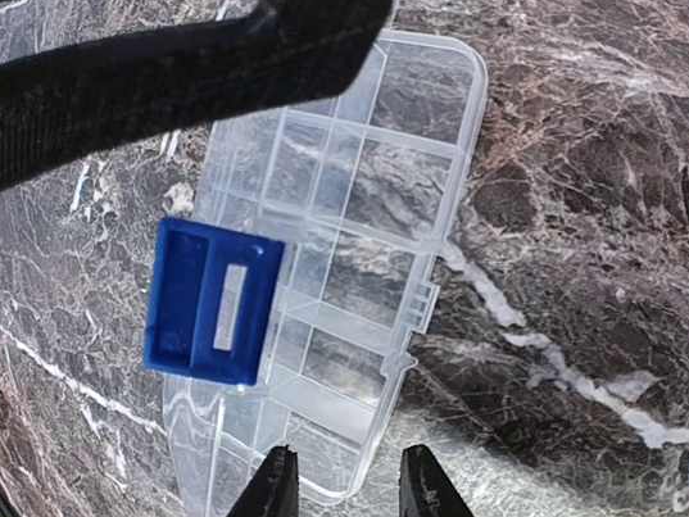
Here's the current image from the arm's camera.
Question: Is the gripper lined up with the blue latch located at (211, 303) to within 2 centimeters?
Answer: no

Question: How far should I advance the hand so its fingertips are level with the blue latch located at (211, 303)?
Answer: about 13 millimeters

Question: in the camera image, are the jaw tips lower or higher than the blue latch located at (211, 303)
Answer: lower

